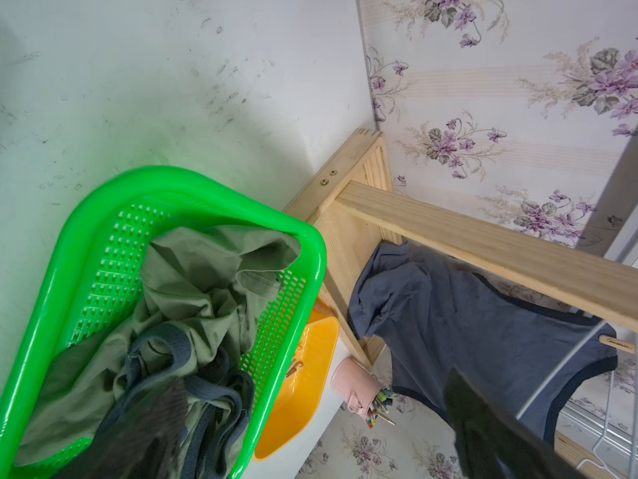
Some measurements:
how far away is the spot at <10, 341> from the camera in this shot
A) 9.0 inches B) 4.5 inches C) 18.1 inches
A
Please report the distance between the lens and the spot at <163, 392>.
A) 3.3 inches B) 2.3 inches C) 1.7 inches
A
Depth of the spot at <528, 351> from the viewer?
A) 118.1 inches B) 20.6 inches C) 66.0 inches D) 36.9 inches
B
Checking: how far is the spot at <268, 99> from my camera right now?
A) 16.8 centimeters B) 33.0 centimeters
B
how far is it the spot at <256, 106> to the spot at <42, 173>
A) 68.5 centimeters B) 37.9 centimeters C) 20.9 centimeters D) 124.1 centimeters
C
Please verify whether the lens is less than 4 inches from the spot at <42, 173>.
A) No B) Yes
A
